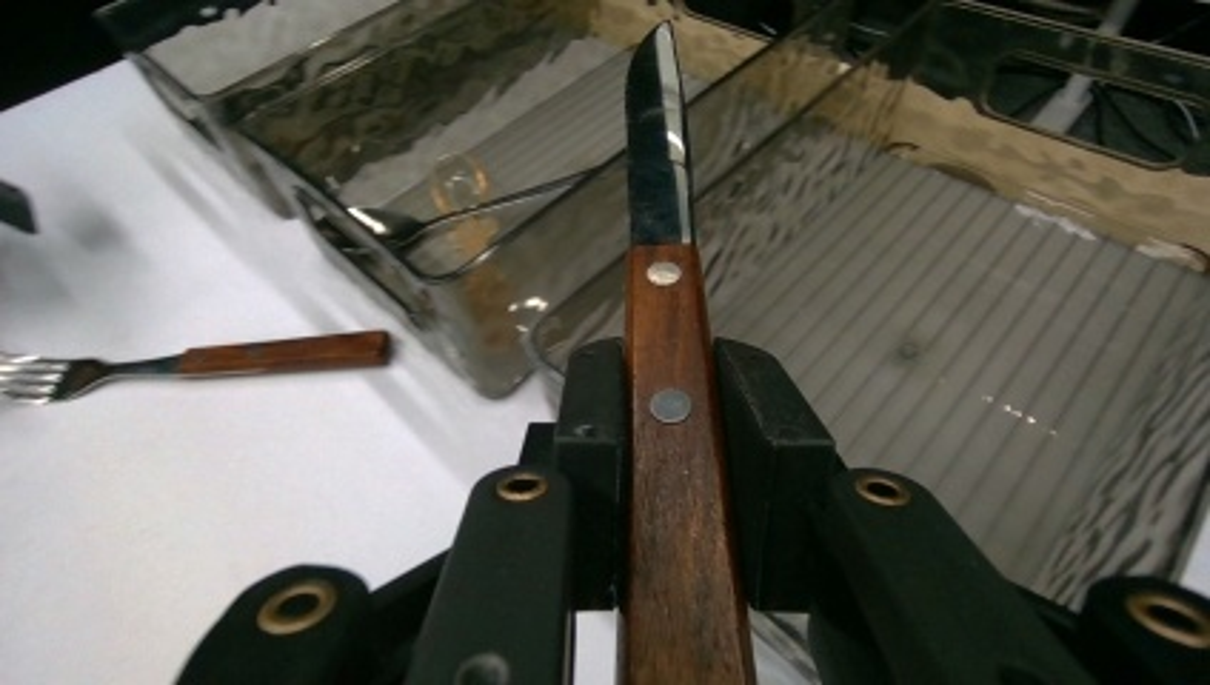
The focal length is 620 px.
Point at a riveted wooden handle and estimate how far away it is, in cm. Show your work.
Position in the image: (346, 349)
Edge pixels: (180, 366), (390, 347)
Size in the image = √((390 - 180)² + (366 - 347)²) = 211 px
Physical size ≈ 9.8 cm
Distance = focal length · physical size / size in the image = 620 · 9.8 / 211 = 28.8 cm
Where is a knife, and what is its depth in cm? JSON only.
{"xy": [683, 635], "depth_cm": 6.4}
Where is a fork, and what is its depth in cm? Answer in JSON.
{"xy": [38, 378], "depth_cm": 29.5}
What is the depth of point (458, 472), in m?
0.243
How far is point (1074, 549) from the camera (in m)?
0.188
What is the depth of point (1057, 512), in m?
0.213
